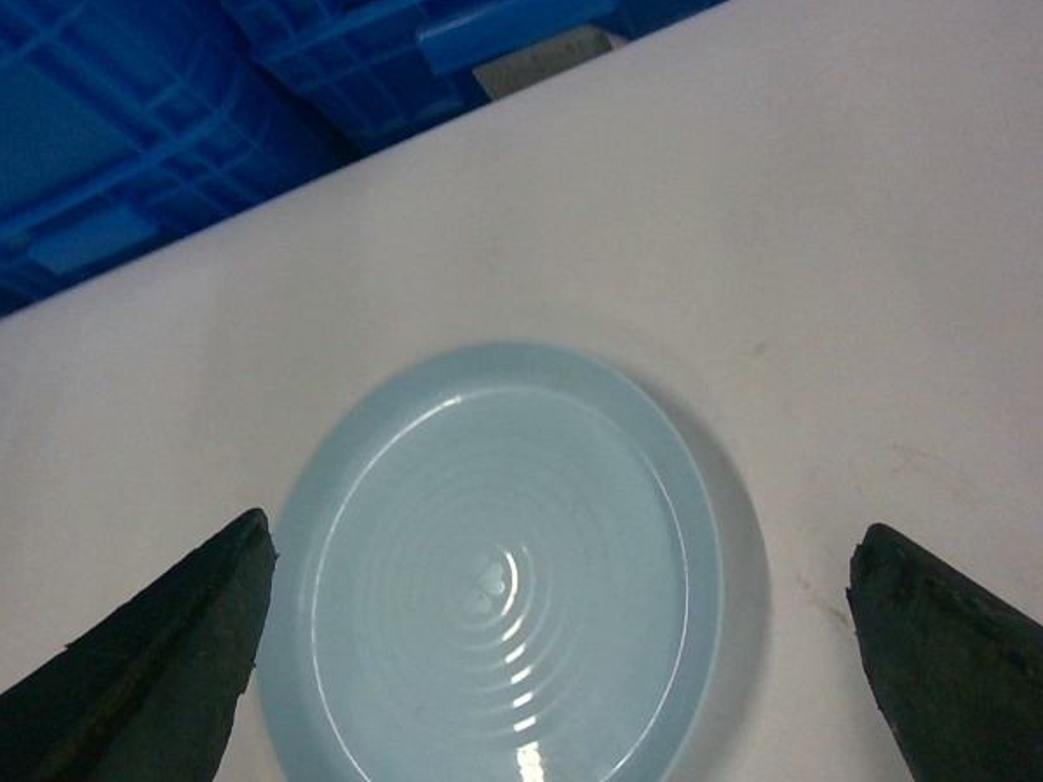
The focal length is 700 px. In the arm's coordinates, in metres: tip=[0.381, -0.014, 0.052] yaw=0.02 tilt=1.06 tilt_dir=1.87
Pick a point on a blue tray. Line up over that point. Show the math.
Blue tray: at (504, 556)
Going straight down, the gripper lands at: (729, 645)
Offset right in the image ≈ -0.076 m
Offset up in the image ≈ 0.034 m
Image right, in the arm's axes = (cos(yaw), sin(yaw)) = (cos(0.02), sin(0.02)) = (1.000, 0.020)
Image up, in the arm's axes = (-sin(yaw), cos(yaw)) = (-0.020, 1.000)
Move = offset right · image right + offset up · image up = -0.076 · (1.000, 0.020) + 0.034 · (-0.020, 1.000) = (-0.077, 0.032) m
New position = tip + move = (0.381, -0.014) + (-0.077, 0.032) = (0.304, 0.018) m
Distance to move = √((-0.077)² + 0.032²) = 0.083 m
Lined up before the move (within 0.02 m)? 0.083 ≥ 0.02, so no
